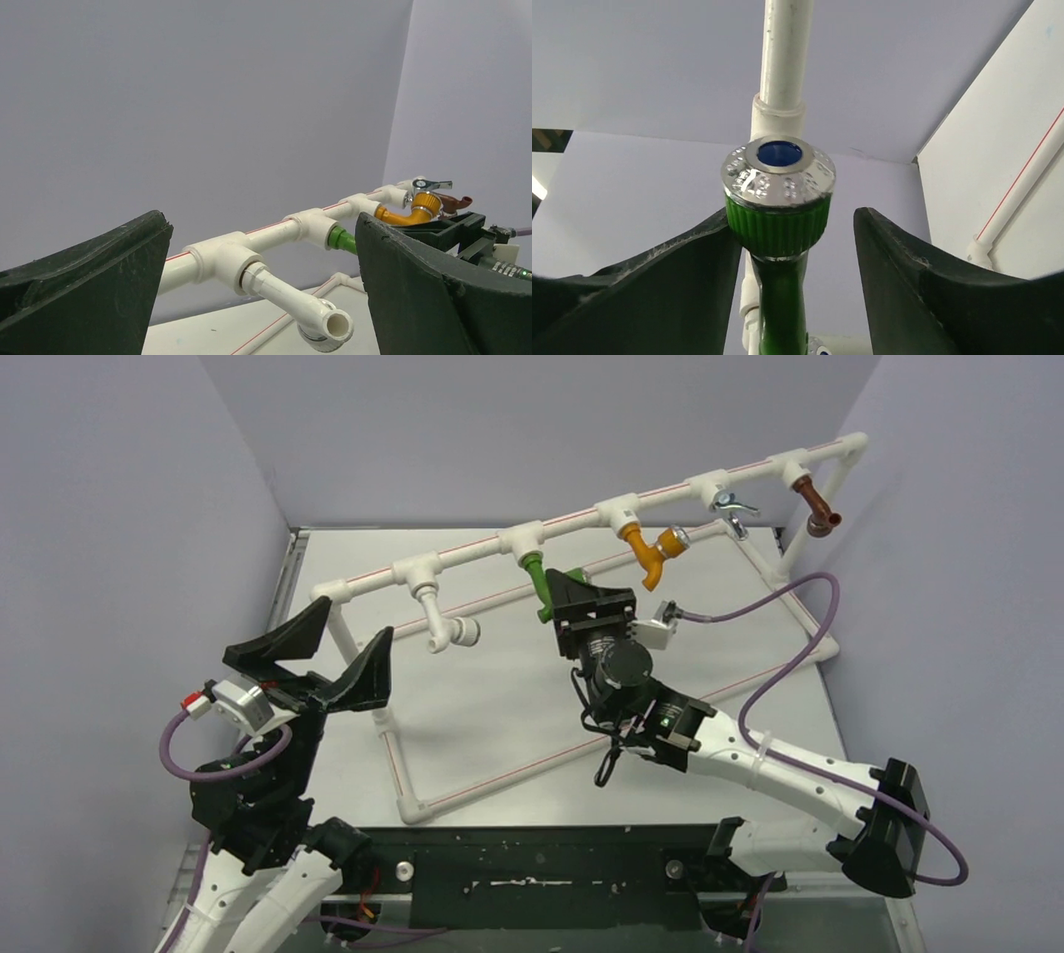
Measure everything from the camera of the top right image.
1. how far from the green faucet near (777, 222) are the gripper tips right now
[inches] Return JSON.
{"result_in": 2.3}
